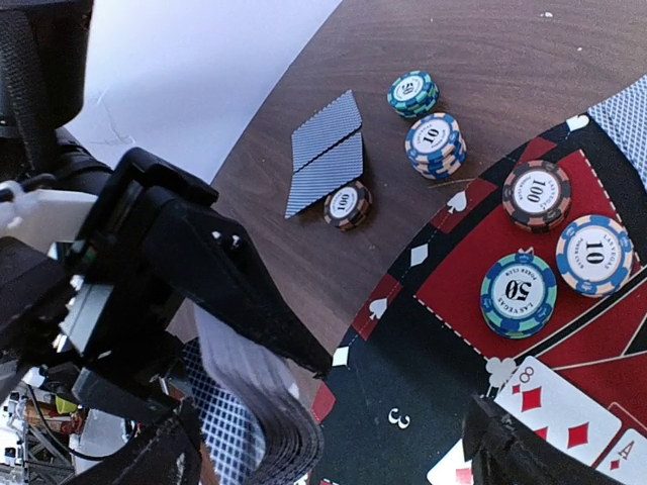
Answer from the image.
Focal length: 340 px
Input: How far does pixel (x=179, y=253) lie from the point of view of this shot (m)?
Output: around 0.099 meters
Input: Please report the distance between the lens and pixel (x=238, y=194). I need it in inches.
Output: around 16.0 inches
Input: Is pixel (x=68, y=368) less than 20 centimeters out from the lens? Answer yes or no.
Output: yes
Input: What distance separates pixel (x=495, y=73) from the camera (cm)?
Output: around 22.0 centimeters
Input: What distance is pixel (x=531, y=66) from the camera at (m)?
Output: around 0.199 meters
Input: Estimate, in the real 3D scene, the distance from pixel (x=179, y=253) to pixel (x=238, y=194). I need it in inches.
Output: around 12.6 inches
